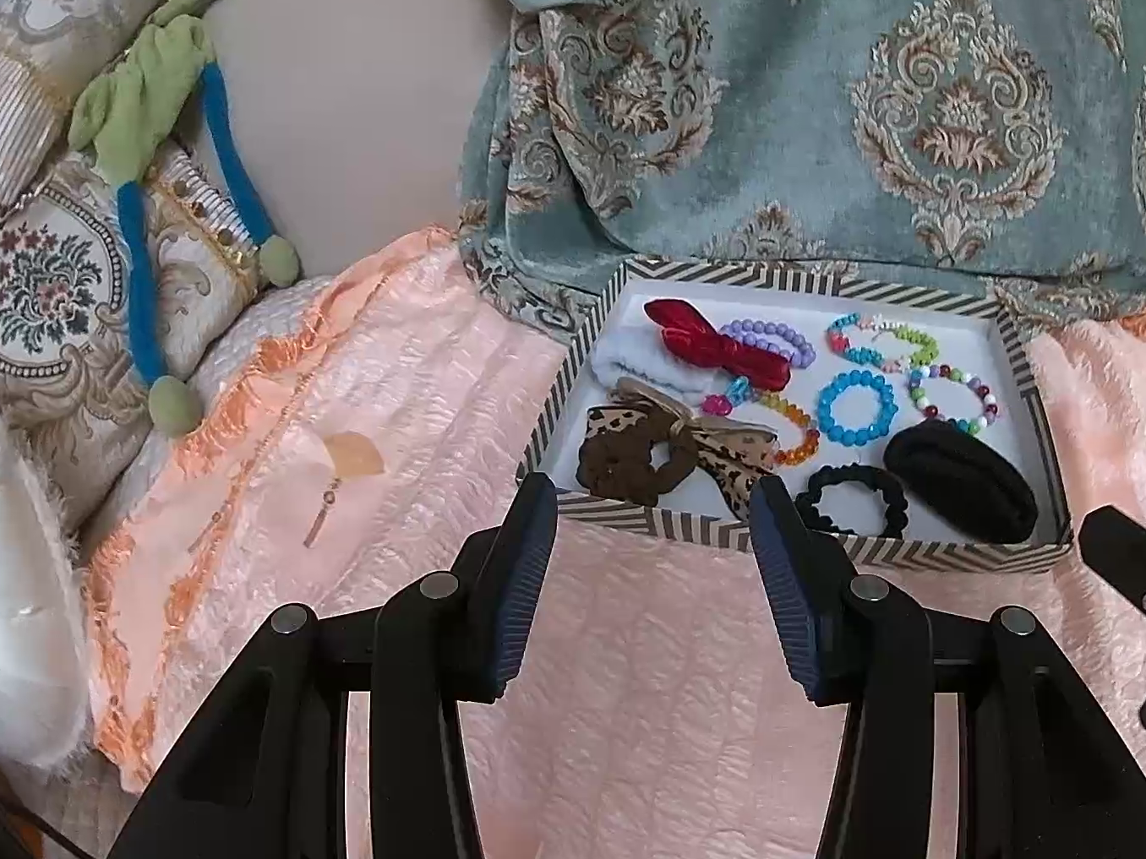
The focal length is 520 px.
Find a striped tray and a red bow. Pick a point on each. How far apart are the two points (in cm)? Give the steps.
Striped tray: at (959, 318), depth ≈ 38.3 cm
Red bow: at (687, 334), depth ≈ 34.0 cm
Offset in the image plane ≈ 23.7 cm
Depth offset = 38.3 - 34.0 = 4.3 cm
Straight-line distance = √(offset in the image plane² + depth offset²) = √(23.7² + 4.3²) = 24.1 cm
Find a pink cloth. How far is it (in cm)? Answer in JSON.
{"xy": [654, 764], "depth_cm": 19.0}
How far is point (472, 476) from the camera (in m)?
0.31
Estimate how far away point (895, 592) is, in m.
0.07
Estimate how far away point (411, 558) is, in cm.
26.0
